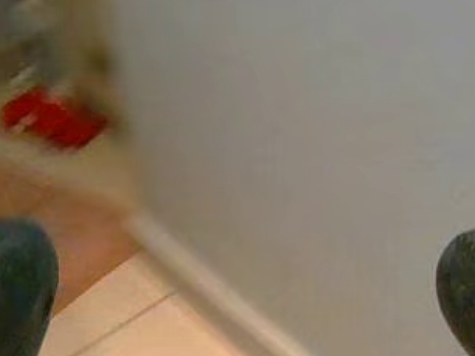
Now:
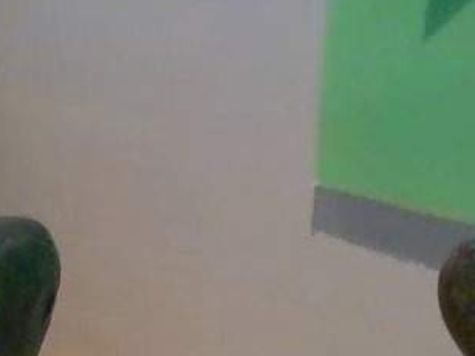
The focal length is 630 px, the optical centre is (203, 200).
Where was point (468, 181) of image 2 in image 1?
out of view
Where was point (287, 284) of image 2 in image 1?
out of view
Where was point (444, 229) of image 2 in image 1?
out of view
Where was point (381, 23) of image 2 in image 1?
out of view
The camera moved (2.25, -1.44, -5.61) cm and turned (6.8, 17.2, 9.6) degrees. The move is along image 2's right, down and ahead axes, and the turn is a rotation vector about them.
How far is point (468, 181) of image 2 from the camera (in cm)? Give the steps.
Match in image 1: out of view, so can't triangulate
Estimated depth ≈ 42.6 cm
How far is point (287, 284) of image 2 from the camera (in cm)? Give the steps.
Match in image 1: out of view, so can't triangulate
Estimated depth ≈ 57.0 cm
